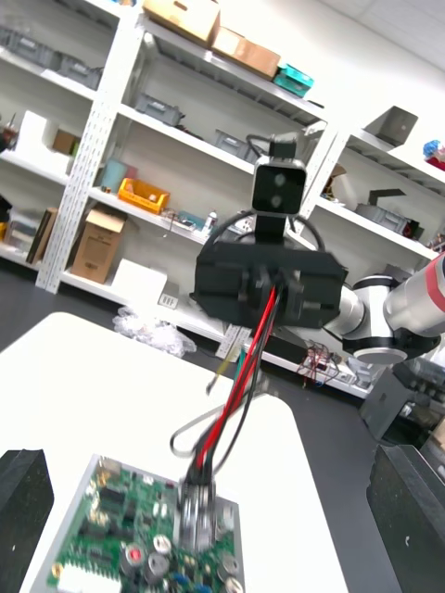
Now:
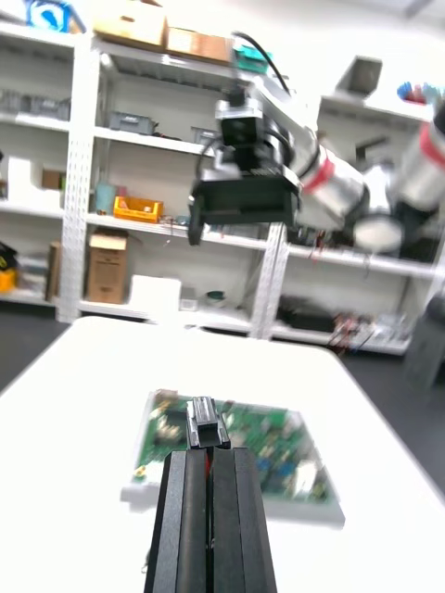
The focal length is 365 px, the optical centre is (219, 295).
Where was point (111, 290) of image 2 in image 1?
[96, 268]
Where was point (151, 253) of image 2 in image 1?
[146, 240]
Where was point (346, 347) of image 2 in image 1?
[312, 379]
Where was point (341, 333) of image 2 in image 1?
[310, 364]
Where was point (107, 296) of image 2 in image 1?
[91, 272]
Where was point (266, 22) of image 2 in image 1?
[317, 44]
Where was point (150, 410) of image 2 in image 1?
[88, 481]
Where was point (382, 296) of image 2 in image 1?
hidden
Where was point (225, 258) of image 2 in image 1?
hidden
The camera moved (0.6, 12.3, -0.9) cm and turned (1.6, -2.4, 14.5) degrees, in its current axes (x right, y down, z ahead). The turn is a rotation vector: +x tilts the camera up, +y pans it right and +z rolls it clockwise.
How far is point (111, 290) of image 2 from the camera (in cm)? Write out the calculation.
Match in image 1: (96, 268)
Lens distortion: small
Corrected for the turn = (96, 268) rotated by (-1.6, 2.4, -14.5) degrees = (111, 308)
Parallax in y = 308 - 290 = 18 px
Pixels from centre = 308 - 295 = 13 px
Depth = (focal length × move down - pixels from centre × move ahead) / parallax = (365 × 12.3 - 13 × (-0.9)) / 18 = (4489.5 - (-11.7)) / 18 = 4501.2 / 18 = 250.1 cm
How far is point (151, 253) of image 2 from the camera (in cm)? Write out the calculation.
Match in image 1: (146, 240)
Lens distortion: small
Corrected for the turn = (146, 240) rotated by (-1.6, 2.4, -14.5) degrees = (152, 269)
Parallax in y = 269 - 253 = 16 px
Pixels from centre = 269 - 295 = -26 px
Depth = (focal length × move down - pixels from centre × move ahead) / parallax = (365 × 12.3 - (-26) × (-0.9)) / 16 = (4489.5 - 23.4) / 16 = 4466.1 / 16 = 279.1 cm
